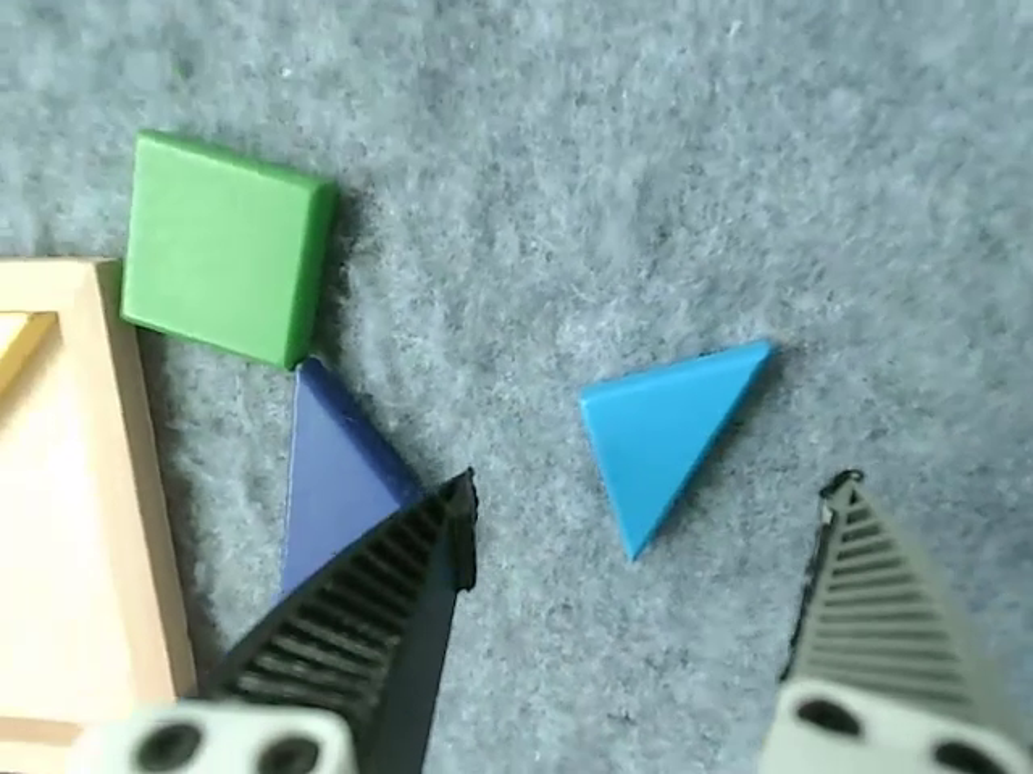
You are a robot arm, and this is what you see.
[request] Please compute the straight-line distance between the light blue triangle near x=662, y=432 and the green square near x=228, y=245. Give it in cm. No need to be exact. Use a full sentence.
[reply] Going straight from the light blue triangle near x=662, y=432 to the green square near x=228, y=245 covers 8 centimetres.
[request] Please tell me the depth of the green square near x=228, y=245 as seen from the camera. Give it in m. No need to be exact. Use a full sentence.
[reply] Seen from the camera, the green square near x=228, y=245 lies at a depth of 0.13 metres.
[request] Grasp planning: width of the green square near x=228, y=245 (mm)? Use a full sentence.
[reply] In reality, the green square near x=228, y=245 is 35 millimetres wide.
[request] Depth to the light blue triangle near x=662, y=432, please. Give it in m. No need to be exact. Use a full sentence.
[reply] The light blue triangle near x=662, y=432 lies at roughly 0.13 metres from the camera.
